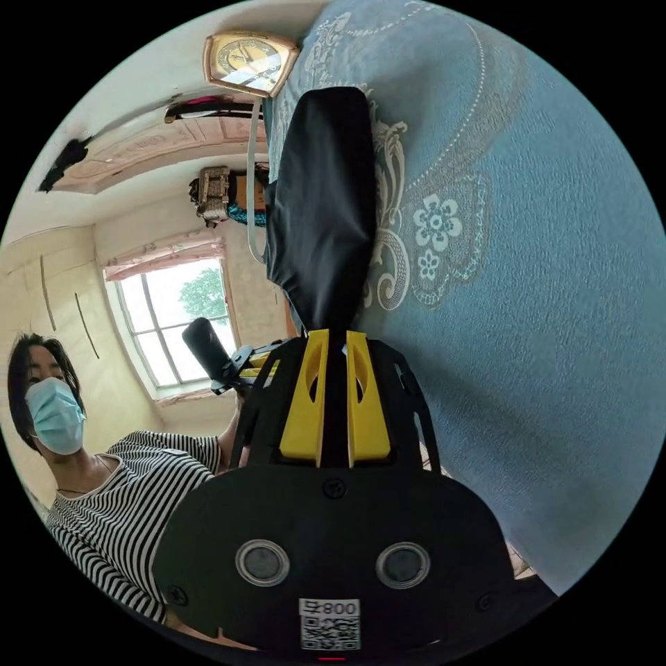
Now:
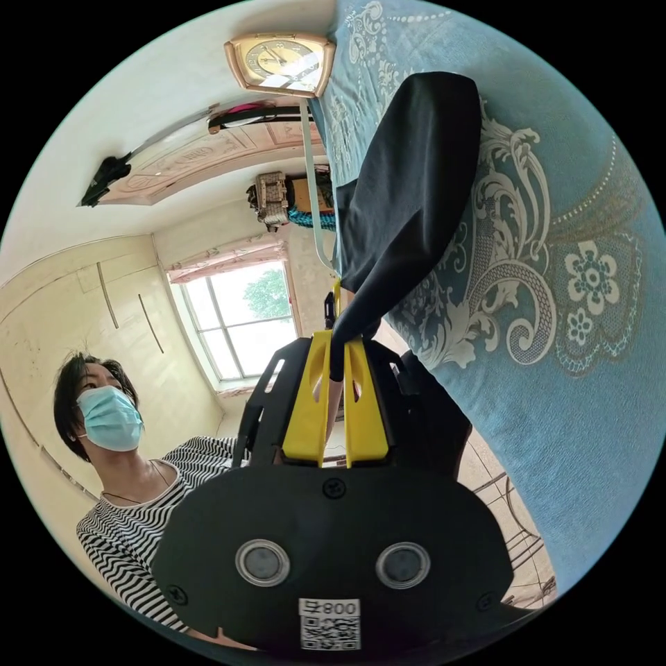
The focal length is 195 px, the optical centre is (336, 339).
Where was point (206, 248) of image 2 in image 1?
[143, 242]
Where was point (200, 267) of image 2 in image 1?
[136, 263]
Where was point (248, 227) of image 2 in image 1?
[187, 221]
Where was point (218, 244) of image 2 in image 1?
[156, 239]
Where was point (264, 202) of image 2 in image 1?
[205, 196]
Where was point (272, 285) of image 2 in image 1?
[209, 285]
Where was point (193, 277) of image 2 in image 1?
[129, 274]
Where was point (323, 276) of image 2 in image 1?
[260, 275]
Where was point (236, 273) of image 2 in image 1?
[171, 271]
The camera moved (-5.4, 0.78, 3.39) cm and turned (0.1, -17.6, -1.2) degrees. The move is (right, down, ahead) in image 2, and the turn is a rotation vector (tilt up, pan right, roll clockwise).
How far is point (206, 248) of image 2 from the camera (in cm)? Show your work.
Same point in image 1: (143, 242)
Lens distortion: too large to triangulate
Depth by eye ≈ 294.1 cm
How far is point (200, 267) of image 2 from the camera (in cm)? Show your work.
Same point in image 1: (136, 263)
Lens distortion: too large to triangulate
Depth by eye ≈ 311.8 cm
